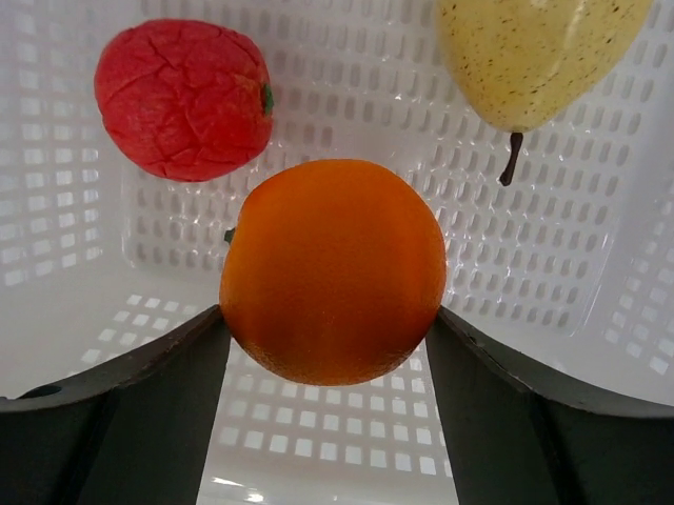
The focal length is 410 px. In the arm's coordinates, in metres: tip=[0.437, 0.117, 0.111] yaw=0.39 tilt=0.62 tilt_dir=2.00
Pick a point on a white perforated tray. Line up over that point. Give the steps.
White perforated tray: pixel (116, 249)
Where the gripper would land: (326, 311)
Gap right in the picture ≈ -0.125 m
Gap up in the picture ≈ 0.001 m
Picture right, in the arm's axes = (cos(yaw), sin(yaw)) = (cos(0.39), sin(0.39)) = (0.925, 0.380)
Picture up, in the arm's axes = (-sin(yaw), cos(yaw)) = (-0.380, 0.925)
Move = gap right * picture right + gap up * picture up = -0.125 * (0.925, 0.380) + 0.001 * (-0.380, 0.925) = (-0.116, -0.047) m
Target = tip + move = (0.437, 0.117) + (-0.116, -0.047) = (0.321, 0.070) m
Length of the move = sqrt((-0.116)^2 + (-0.047)^2) = 0.125 m
Lined up before the move (within 0.02 m)? 0.125 >= 0.02, so no
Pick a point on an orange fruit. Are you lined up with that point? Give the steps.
Orange fruit: pixel (335, 270)
Where the gripper would land: (326, 311)
Gap right in the picture ≈ 0.003 m
Gap up in the picture ≈ 0.024 m
Picture right, in the arm's axes = (cos(yaw), sin(yaw)) = (cos(0.39), sin(0.39)) = (0.925, 0.380)
Picture up, in the arm's axes = (-sin(yaw), cos(yaw)) = (-0.380, 0.925)
Move = gap right * picture right + gap up * picture up = 0.003 * (0.925, 0.380) + 0.024 * (-0.380, 0.925) = (-0.006, 0.023) m
Target = tip + move = (0.437, 0.117) + (-0.006, 0.023) = (0.431, 0.140) m
Length of the move = sqrt((-0.006)^2 + 0.023^2) = 0.024 m
Lined up (within 0.02 m)? 0.024 >= 0.02, so no
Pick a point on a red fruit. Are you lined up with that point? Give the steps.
Red fruit: pixel (181, 86)
Where the gripper would land: (326, 311)
Gap right in the picture ≈ -0.053 m
Gap up in the picture ≈ 0.078 m
Picture right, in the arm's axes = (cos(yaw), sin(yaw)) = (cos(0.39), sin(0.39)) = (0.925, 0.380)
Picture up, in the arm's axes = (-sin(yaw), cos(yaw)) = (-0.380, 0.925)
Move = gap right * picture right + gap up * picture up = -0.053 * (0.925, 0.380) + 0.078 * (-0.380, 0.925) = (-0.079, 0.052) m
Target = tip + move = (0.437, 0.117) + (-0.079, 0.052) = (0.358, 0.169) m
Length of the move = sqrt((-0.079)^2 + 0.052^2) = 0.095 m
Lined up (within 0.02 m)? 0.095 >= 0.02, so no
